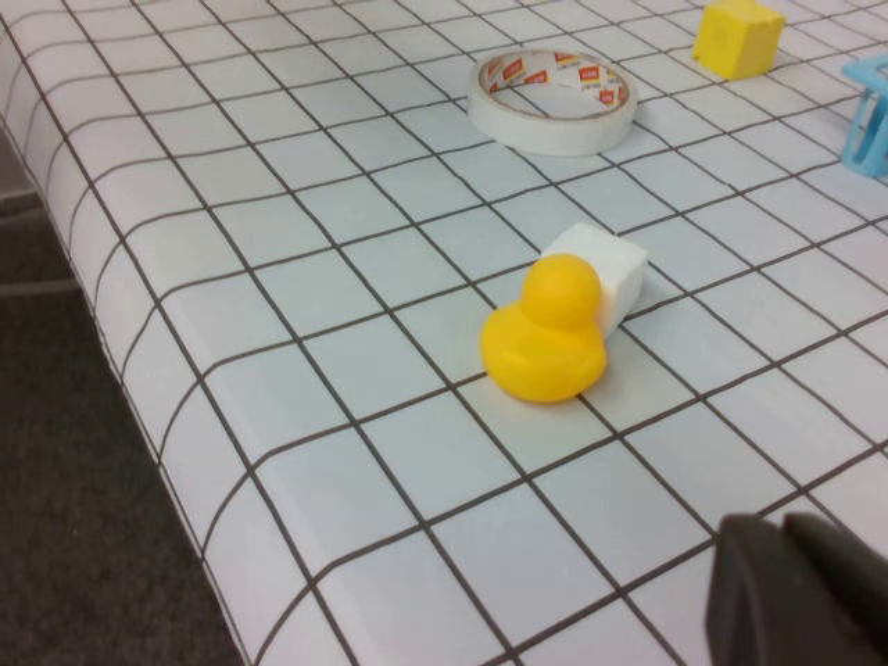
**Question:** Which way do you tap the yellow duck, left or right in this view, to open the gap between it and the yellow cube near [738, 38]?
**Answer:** Left

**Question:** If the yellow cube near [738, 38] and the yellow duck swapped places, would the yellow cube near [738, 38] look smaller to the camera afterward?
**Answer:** No

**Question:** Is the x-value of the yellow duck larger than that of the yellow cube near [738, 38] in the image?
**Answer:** No

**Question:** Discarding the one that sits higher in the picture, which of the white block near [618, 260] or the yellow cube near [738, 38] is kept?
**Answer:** The white block

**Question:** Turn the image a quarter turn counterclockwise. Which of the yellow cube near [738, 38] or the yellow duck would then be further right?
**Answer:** The yellow duck

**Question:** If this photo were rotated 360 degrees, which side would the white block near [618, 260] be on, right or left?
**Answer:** Right

